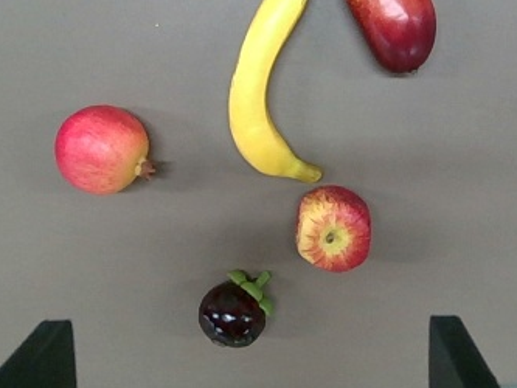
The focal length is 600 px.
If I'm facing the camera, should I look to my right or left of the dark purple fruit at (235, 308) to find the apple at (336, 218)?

left

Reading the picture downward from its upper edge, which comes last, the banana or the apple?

the apple

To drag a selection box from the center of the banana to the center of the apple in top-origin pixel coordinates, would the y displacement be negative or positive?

positive

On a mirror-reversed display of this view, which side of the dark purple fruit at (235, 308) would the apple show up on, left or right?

left

